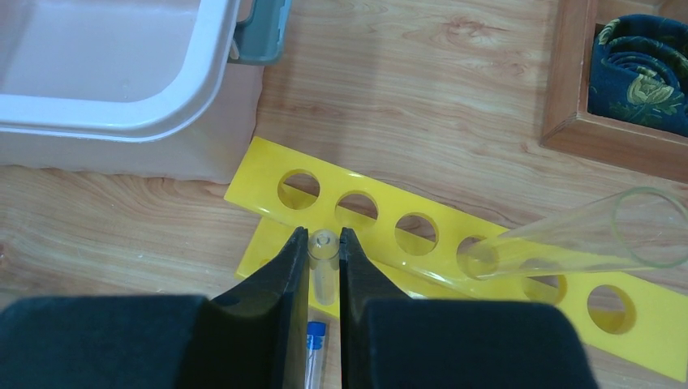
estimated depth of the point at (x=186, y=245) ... 0.26 meters
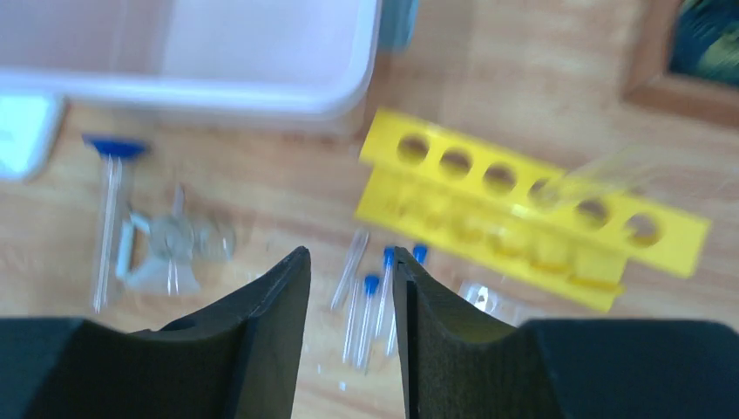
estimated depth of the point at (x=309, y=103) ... 0.22 meters
